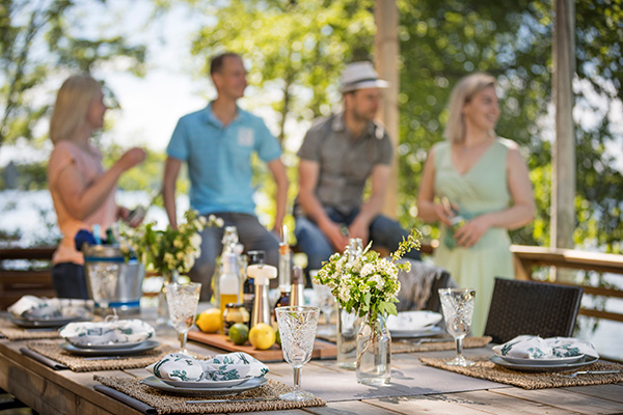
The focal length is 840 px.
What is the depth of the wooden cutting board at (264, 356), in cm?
217.0
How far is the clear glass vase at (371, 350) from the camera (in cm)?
175.6
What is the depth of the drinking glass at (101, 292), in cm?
260.5
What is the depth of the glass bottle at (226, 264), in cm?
264.1
